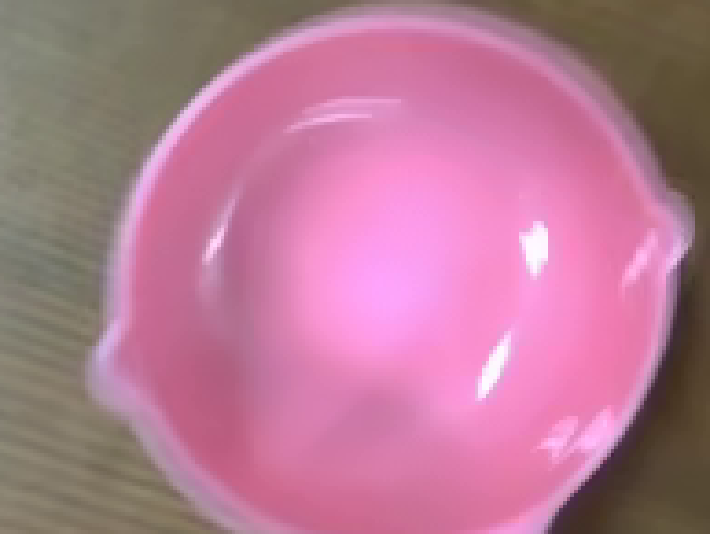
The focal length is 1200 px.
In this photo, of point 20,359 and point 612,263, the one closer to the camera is point 612,263.
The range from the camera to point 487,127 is 16.6 cm.
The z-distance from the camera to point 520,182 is 17.0 cm.
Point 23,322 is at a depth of 19.1 cm.
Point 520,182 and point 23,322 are 7.7 cm apart.
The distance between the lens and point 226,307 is 16.9 cm.
